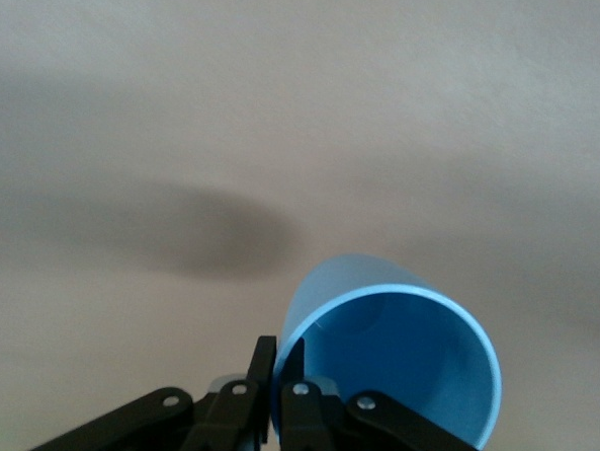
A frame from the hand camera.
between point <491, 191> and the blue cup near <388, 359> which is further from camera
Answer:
Point <491, 191>.
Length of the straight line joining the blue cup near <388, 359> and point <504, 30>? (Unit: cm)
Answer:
Approximately 25 centimeters.
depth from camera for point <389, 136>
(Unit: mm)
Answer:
Approximately 307 millimeters.
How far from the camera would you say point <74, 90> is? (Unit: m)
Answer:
Approximately 0.28 meters.
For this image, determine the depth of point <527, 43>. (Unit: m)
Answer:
Approximately 0.29 meters.
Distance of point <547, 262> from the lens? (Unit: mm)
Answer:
Approximately 349 millimeters.
